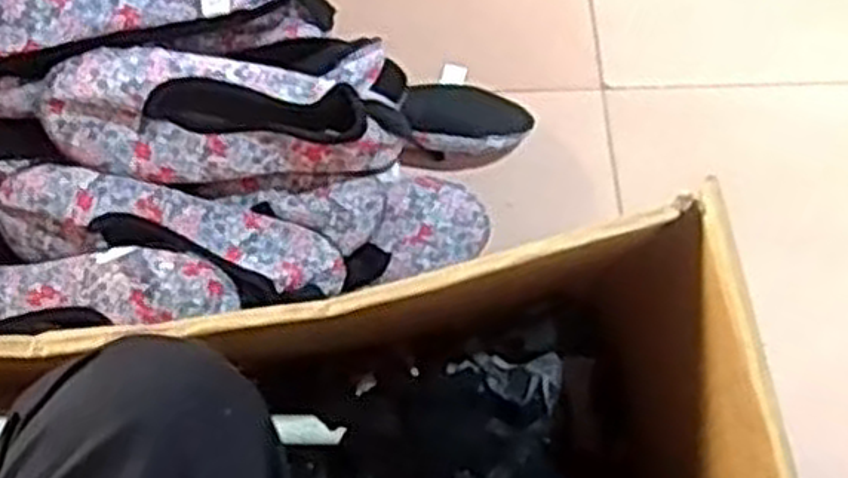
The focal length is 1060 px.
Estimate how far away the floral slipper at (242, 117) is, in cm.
77.8
